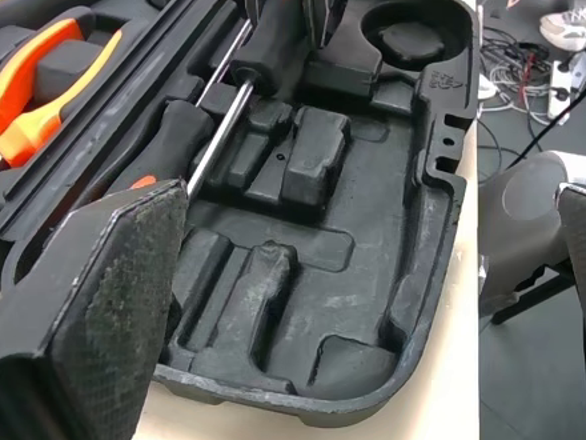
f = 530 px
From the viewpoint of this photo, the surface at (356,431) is 7 in away.
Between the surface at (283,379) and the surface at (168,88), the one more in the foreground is the surface at (283,379).
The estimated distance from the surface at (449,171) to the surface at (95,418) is 7 in.
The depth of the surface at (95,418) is 3 in.
